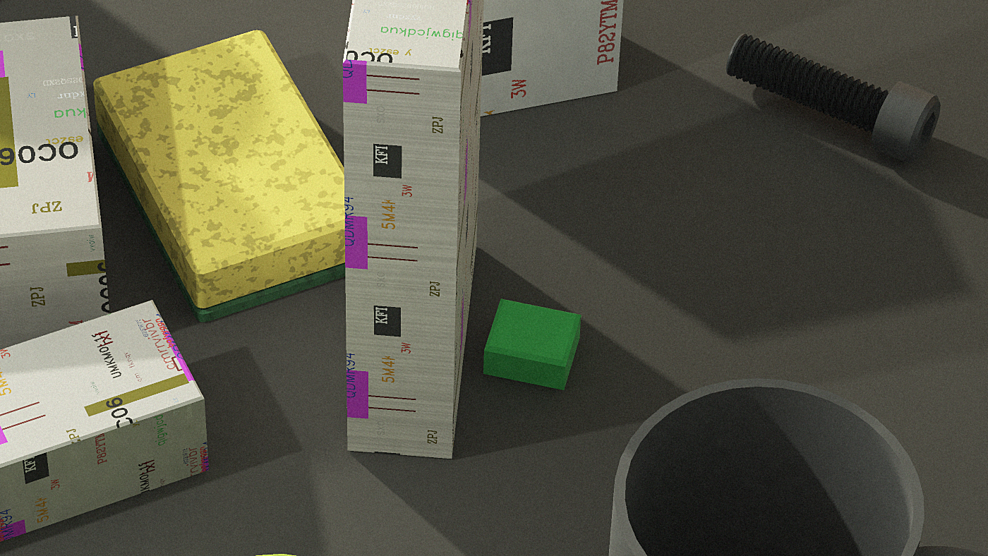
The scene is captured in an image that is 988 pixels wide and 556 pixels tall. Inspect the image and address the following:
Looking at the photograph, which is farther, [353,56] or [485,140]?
[485,140]

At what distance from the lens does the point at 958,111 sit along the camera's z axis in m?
1.204

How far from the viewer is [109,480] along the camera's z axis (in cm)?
107.5

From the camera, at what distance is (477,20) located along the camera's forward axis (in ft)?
3.414

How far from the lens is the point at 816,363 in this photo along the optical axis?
1129 mm

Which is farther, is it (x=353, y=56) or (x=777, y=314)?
(x=777, y=314)

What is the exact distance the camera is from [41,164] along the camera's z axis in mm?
1095

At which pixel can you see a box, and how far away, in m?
(409, 217), 1.015 m

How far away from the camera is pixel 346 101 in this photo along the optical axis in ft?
3.215

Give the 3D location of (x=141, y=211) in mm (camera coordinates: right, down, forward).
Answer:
(-117, -22, 1159)

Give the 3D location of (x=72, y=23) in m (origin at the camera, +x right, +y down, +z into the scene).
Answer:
(-0.137, -0.083, 1.136)

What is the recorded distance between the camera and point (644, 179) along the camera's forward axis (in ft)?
3.871

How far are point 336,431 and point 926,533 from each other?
0.615 feet

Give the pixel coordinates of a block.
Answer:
(532,344)

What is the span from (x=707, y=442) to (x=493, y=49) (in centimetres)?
22.6

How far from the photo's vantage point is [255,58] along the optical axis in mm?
1176

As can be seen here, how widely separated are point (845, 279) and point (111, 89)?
0.252 meters

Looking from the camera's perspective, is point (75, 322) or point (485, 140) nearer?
point (75, 322)

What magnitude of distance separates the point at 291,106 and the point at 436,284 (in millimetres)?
147
